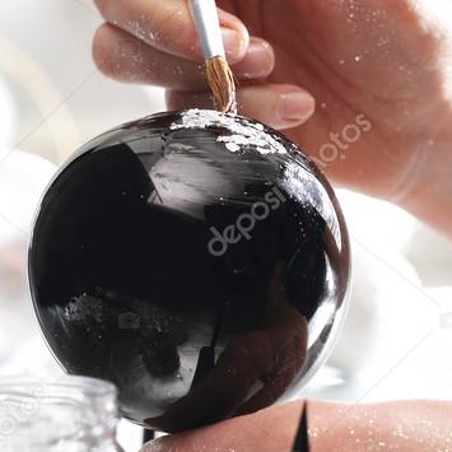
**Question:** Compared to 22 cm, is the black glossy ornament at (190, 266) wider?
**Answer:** No.

